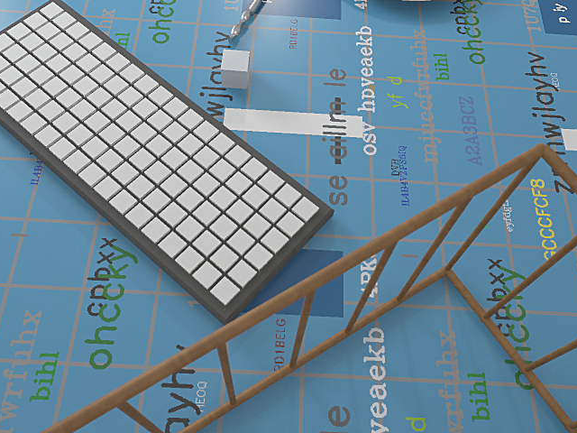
distance camera the block near (x=235, y=69)
52 centimeters
Range to the keyboard near (x=142, y=155)?
48 centimeters
nearer the camera? the point at (x=196, y=428) or the point at (x=22, y=145)
the point at (x=196, y=428)
Can you see whether the point at (x=84, y=62) or the point at (x=541, y=423) is farther from the camera?
the point at (x=84, y=62)
which of the point at (x=537, y=362) and the point at (x=92, y=151) does the camera see from farther away
the point at (x=92, y=151)
What's the distance to the point at (x=203, y=190) from the camera position?
47 centimeters
